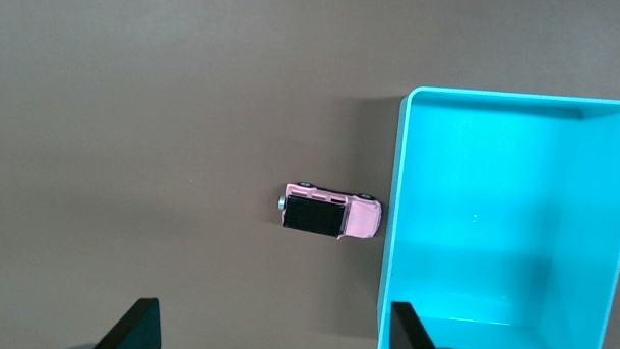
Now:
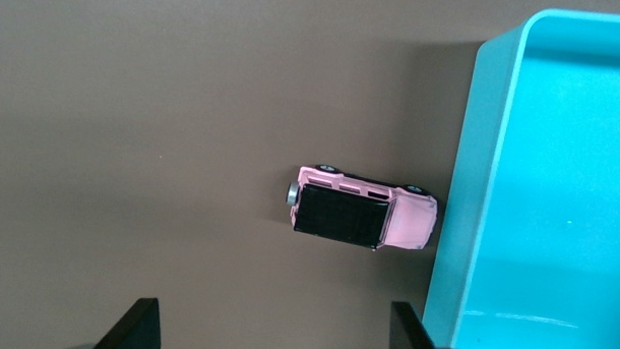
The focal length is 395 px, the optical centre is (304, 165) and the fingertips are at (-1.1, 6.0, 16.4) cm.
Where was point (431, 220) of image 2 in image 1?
[376, 217]
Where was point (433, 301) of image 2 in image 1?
[381, 273]
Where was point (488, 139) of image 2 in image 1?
[399, 164]
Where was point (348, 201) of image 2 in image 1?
[317, 205]
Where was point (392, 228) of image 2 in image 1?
[350, 223]
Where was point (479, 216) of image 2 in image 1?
[394, 215]
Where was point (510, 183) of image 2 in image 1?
[425, 191]
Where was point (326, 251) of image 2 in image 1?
[306, 241]
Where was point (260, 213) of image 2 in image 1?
[260, 216]
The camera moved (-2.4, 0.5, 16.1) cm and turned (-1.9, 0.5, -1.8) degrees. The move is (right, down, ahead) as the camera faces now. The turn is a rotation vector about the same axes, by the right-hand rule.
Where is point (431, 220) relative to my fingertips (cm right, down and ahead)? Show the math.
Match in image 1: (376, 217)
Lens distortion: small
Without the rotation = (376, 217) rotated by (1.9, -0.5, 1.8) degrees = (371, 206)
Shift in x = 371 - 431 = -60 px
Pixels from centre = 371 - 304 = 67 px
Depth = (focal length · move right - pixels from centre · move ahead) / shift = (395 · (-2.4) - 67 · 16.1) / (-60) = (-948 - 1078.7) / (-60) = -2026.7 / (-60) = 33.8 cm
Right of the camera = (x - centre x) · depth / focal length = (431 - 304) · 33.8 / 395 = 10.9 cm
Down from the camera = (y - centre y) · depth / focal length = (220 - 165) · 33.8 / 395 = 4.7 cm
From the fingertips = (right, down, depth) - fingertips = (10.9, 4.7, 33.8) - (-1.1, 6.0, 16.4) = (12.0, -1.3, 17.4) cm
If I closed now, would that point be between the fingertips? no
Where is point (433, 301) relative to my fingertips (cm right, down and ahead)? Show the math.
Match in image 1: (381, 273)
Lens distortion: small
Without the rotation = (381, 273) rotated by (1.9, -0.5, 1.8) degrees = (374, 261)
Shift in x = 374 - 433 = -59 px
Pixels from centre = 374 - 304 = 70 px
Depth = (focal length · move right - pixels from centre · move ahead) / shift = (395 · (-2.4) - 70 · 16.1) / (-59) = (-948 - 1127) / (-59) = -2075 / (-59) = 35.2 cm
Right of the camera ≈ 11.6 cm
Down from the camera ≈ 12.3 cm
From the fingertips = (right, down, depth) - fingertips = (11.6, 12.3, 35.2) - (-1.1, 6.0, 16.4) = (12.7, 6.3, 18.8) cm
If I closed now, would that point be between the fingertips? no
